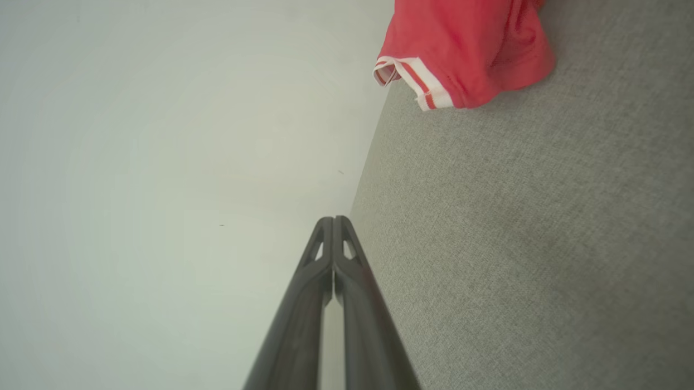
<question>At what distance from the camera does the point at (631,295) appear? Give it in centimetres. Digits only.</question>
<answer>10.9</answer>
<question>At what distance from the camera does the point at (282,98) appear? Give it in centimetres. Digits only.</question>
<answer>50.8</answer>
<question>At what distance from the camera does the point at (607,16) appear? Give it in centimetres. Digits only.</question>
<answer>14.4</answer>
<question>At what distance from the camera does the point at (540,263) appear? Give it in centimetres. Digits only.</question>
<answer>14.8</answer>
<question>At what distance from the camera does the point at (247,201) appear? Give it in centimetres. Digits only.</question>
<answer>54.5</answer>
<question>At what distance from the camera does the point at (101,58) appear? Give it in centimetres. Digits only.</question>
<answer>42.9</answer>
